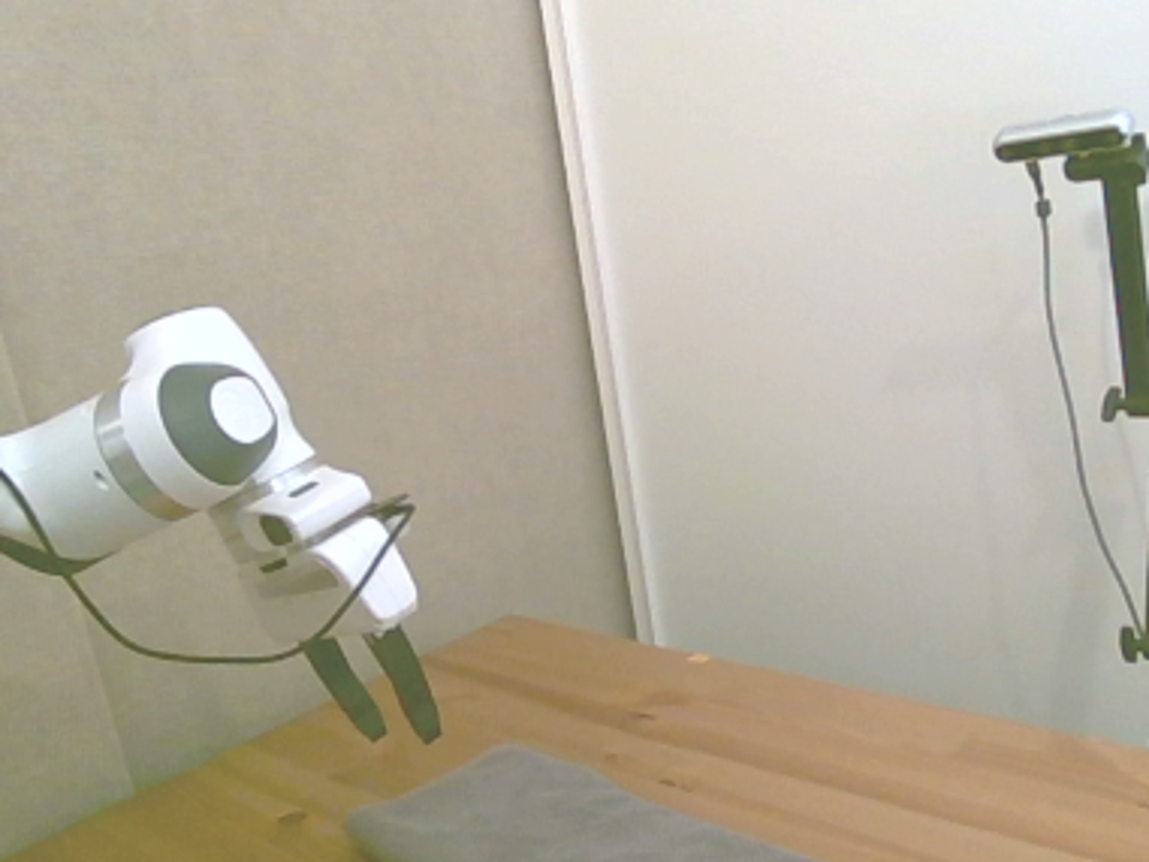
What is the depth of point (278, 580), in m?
0.894
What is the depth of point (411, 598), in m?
0.823
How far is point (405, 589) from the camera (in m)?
0.821
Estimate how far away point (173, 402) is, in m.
0.728
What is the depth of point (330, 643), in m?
0.927
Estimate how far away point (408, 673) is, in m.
0.862
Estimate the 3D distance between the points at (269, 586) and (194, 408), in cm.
21.6
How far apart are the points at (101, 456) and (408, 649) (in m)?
0.246
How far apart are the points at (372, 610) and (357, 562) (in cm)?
3.4
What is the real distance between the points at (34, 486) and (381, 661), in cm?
25.2
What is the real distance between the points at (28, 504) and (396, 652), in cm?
25.4
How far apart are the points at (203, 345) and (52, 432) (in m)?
0.109
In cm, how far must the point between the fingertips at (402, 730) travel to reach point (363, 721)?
4.2
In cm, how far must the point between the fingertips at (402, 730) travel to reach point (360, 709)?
4.6
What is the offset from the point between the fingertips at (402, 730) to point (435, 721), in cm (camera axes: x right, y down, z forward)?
3.2, -1.4, -3.4
